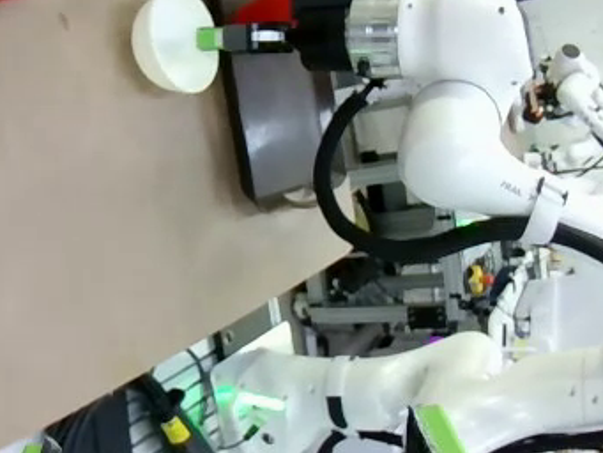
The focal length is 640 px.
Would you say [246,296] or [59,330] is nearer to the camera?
[59,330]

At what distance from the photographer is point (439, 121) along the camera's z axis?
57.0 cm

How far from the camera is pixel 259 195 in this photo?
82.7cm

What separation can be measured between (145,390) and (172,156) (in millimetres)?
326

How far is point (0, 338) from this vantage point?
0.475m

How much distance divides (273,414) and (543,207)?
0.569 meters

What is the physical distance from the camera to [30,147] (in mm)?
513

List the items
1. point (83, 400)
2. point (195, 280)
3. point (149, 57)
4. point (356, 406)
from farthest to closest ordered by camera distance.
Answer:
point (356, 406), point (195, 280), point (149, 57), point (83, 400)

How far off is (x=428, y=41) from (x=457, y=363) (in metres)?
0.463

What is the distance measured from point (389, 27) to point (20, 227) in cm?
38.9

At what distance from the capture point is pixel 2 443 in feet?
1.532

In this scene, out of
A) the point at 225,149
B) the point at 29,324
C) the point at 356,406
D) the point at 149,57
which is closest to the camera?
the point at 29,324

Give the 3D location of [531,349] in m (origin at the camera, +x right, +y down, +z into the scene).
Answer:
(0.876, 0.463, 2.302)

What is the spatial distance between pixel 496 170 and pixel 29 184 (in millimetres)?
409

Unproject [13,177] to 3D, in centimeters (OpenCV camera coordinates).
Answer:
(-23.9, -3.9, 49.5)

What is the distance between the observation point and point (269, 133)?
860 mm

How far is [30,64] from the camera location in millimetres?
514

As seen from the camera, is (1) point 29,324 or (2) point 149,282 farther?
(2) point 149,282

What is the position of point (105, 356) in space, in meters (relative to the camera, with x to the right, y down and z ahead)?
(-0.182, 0.125, 0.578)

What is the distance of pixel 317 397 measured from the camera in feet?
3.108

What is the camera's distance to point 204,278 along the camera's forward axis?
2.357ft

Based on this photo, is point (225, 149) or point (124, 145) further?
point (225, 149)

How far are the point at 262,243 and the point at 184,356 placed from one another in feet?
0.719
